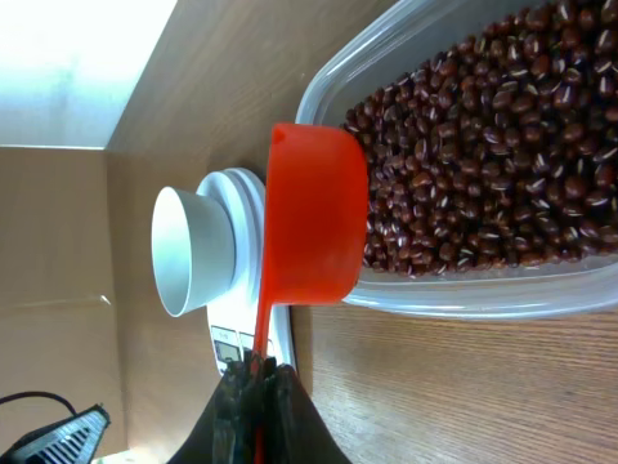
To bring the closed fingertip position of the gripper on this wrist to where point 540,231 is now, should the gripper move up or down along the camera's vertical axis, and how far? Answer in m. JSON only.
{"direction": "up", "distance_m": 0.035}

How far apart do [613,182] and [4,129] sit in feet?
3.706

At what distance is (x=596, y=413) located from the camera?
0.608ft

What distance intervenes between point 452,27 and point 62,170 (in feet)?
3.758

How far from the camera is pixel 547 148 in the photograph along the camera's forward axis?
6.21 inches

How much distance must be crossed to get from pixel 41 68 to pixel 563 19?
31.86 inches

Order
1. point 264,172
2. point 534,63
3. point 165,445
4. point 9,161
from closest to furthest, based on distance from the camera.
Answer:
point 534,63 → point 264,172 → point 165,445 → point 9,161

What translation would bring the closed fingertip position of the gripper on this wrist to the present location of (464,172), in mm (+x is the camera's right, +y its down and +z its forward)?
(72, -59, 81)

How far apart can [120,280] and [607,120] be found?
3.394 ft

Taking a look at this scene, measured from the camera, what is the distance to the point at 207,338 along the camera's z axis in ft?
1.770

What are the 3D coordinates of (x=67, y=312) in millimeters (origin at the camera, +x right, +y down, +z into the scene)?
(-617, 206, 1011)

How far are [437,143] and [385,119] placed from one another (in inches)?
1.33

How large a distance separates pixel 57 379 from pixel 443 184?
3.672 feet

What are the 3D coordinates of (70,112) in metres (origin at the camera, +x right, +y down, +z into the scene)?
(-0.529, -0.264, 0.875)

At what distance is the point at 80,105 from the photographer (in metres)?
0.848

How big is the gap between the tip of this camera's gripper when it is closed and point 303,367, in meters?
0.278

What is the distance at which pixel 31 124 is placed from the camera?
0.895 metres

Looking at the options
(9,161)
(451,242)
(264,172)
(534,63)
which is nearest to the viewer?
(534,63)

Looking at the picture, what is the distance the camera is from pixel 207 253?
34.2 cm

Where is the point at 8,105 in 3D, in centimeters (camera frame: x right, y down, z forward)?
(-61.5, -26.0, 79.4)

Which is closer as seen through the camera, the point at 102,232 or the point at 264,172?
the point at 264,172

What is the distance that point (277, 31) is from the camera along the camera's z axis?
1.220 feet

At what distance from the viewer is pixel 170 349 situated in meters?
0.680

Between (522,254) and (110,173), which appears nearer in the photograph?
(522,254)

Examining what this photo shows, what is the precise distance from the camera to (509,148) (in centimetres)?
16.4

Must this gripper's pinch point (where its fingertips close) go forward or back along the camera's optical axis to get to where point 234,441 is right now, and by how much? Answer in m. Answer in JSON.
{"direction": "back", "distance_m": 0.034}

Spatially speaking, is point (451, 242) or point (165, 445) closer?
point (451, 242)
